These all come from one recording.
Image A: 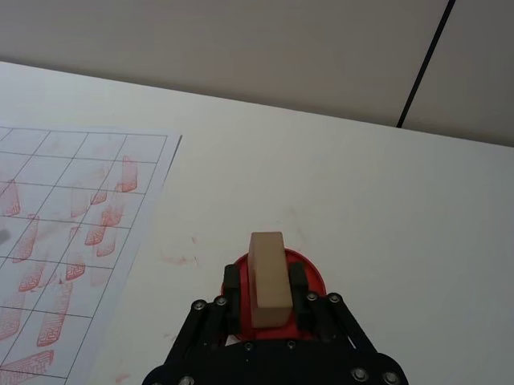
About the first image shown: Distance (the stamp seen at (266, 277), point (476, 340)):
14.1 centimetres
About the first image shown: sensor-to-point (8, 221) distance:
23.2 centimetres
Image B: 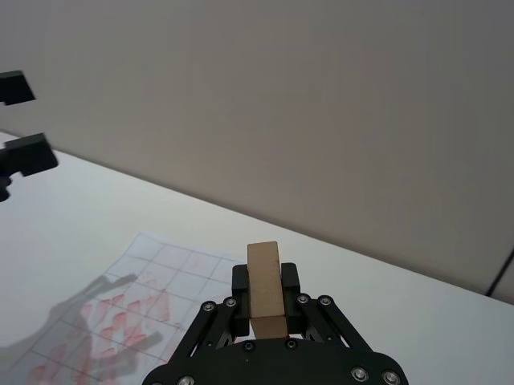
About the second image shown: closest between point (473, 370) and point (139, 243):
point (473, 370)
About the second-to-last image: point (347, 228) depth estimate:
23.9 centimetres
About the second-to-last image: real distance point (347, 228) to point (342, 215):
1.1 centimetres
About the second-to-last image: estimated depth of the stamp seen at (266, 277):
15.8 centimetres
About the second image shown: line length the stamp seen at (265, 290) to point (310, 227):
25.6 centimetres
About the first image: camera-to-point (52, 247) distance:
22.1 centimetres
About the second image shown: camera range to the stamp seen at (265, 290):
15.6 centimetres
